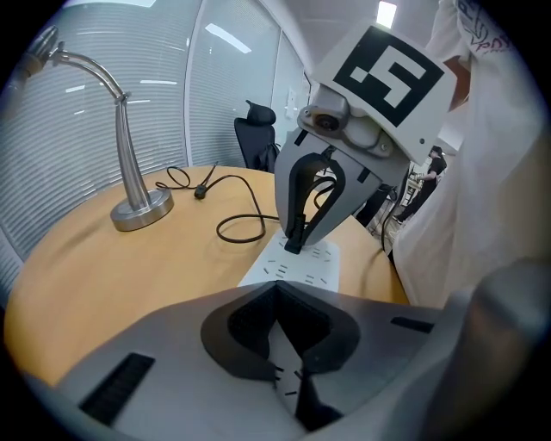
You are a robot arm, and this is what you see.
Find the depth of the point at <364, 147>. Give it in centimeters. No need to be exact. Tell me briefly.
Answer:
8 centimeters.
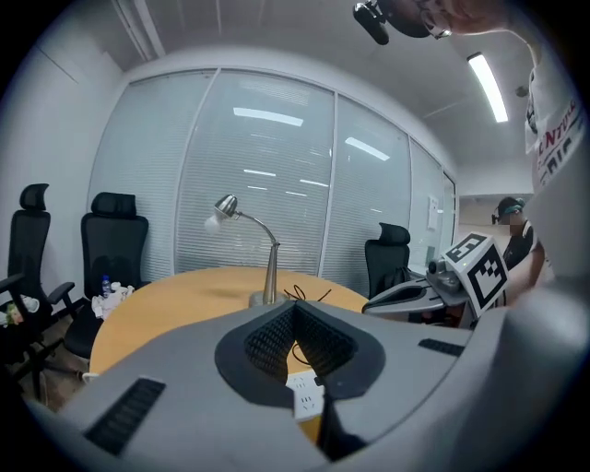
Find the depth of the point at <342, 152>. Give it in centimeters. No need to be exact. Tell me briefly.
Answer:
103 centimeters.
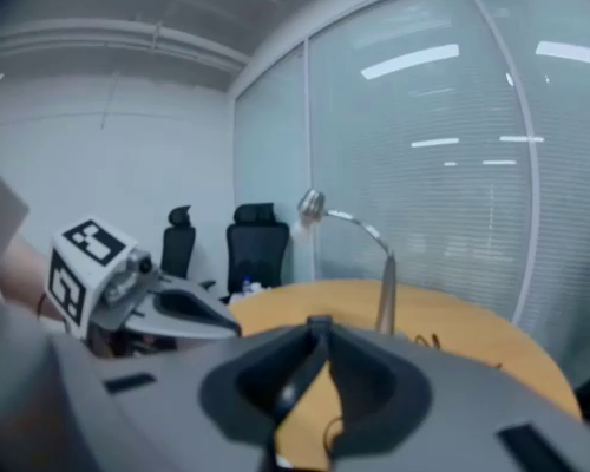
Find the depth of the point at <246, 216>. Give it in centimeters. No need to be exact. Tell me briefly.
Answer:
134 centimeters.
